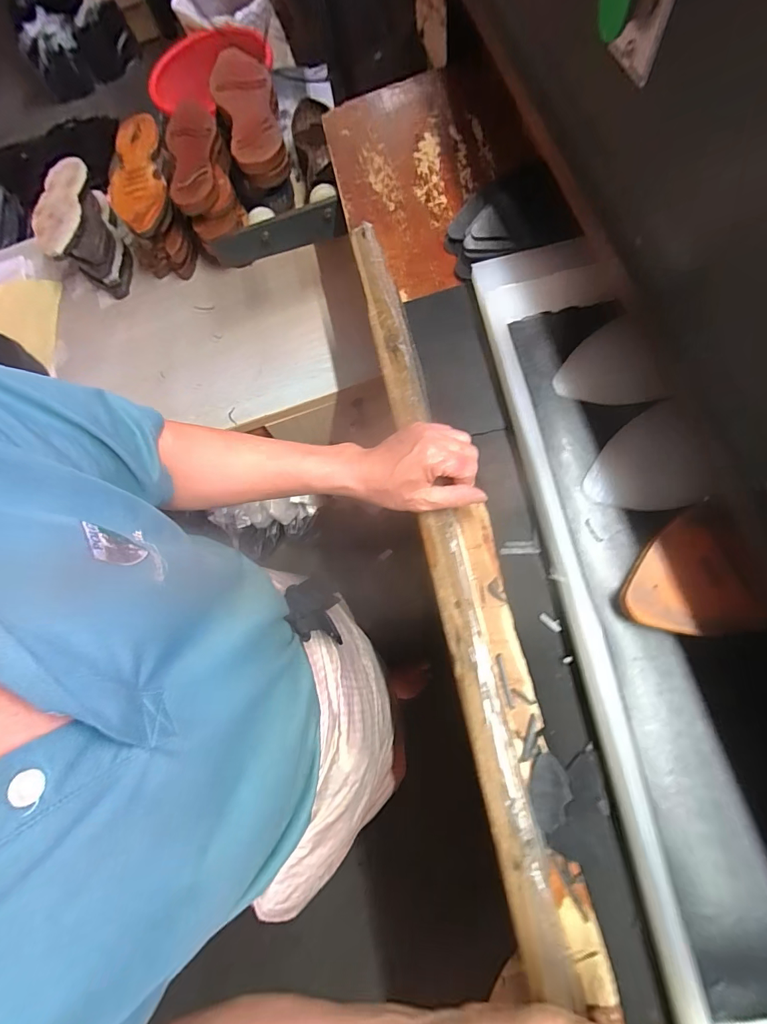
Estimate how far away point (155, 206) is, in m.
0.797
